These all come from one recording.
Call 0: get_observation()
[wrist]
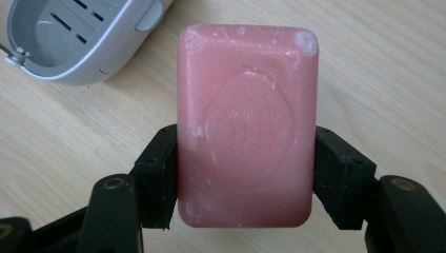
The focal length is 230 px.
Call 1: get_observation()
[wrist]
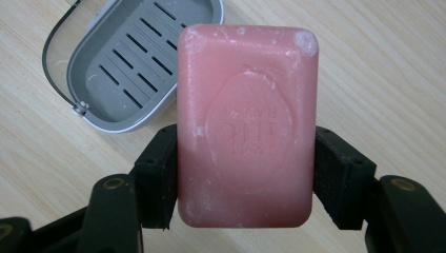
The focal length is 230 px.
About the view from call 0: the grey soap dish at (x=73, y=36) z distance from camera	13.5 cm.
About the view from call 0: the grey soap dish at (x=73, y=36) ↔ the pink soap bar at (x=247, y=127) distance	12.5 cm.
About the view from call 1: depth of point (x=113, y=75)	17.4 cm.
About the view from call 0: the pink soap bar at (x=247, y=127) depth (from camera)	8.0 cm.
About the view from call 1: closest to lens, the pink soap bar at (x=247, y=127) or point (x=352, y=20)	The pink soap bar at (x=247, y=127).
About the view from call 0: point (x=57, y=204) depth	17.4 cm.
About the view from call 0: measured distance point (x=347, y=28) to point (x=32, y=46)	20.5 cm.
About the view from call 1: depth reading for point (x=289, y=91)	7.9 cm.
